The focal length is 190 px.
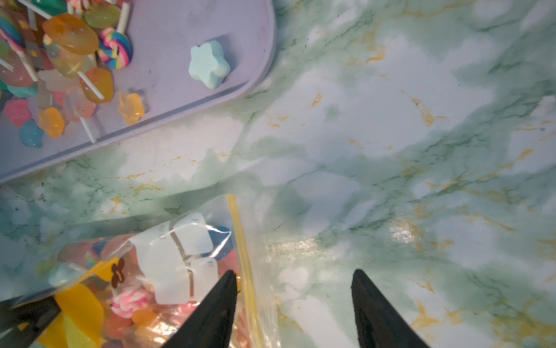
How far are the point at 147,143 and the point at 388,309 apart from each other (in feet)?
0.576

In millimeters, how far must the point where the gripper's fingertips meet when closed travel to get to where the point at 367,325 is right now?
36

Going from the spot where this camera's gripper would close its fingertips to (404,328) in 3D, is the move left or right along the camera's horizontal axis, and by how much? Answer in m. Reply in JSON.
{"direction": "right", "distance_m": 0.037}

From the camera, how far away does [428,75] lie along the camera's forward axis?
0.345ft

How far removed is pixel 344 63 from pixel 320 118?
1.24 inches

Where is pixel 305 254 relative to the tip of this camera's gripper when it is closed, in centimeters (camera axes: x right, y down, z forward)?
(1.1, 0.2, 3.5)

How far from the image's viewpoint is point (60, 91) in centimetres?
15.0

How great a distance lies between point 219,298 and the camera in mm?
74

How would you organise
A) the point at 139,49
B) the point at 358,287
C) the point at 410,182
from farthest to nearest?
the point at 139,49 > the point at 410,182 > the point at 358,287

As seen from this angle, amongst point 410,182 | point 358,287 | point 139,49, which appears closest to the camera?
point 358,287

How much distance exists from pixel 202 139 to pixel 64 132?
12.6 cm

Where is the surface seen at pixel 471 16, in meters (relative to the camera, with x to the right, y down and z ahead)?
(0.093, -0.073, 0.099)

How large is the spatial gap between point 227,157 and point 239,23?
0.258 ft

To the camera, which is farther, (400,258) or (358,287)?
(400,258)

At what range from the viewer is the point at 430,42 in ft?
0.339

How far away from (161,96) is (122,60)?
33 mm

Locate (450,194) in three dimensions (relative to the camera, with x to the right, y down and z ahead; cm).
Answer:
(9.1, 1.3, 10.9)

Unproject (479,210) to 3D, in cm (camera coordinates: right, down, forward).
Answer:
(10.6, 2.1, 10.8)

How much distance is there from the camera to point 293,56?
118 millimetres

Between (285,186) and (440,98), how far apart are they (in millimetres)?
99

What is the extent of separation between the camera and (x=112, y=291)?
0.457 feet

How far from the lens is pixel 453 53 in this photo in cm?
10.2

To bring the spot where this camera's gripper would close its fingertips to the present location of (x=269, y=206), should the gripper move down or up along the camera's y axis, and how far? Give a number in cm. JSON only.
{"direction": "up", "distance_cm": 2.8}

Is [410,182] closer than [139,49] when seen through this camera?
Yes

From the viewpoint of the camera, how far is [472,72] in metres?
0.101

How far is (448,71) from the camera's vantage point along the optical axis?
0.103m

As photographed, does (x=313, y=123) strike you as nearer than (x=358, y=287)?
No
